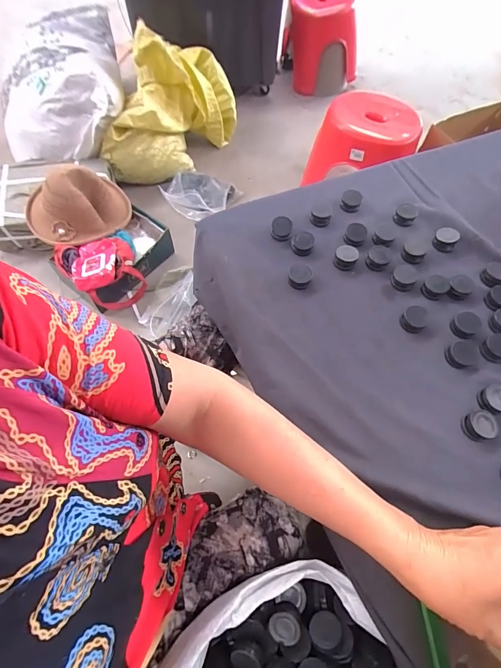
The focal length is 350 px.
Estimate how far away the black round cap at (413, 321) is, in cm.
47.4
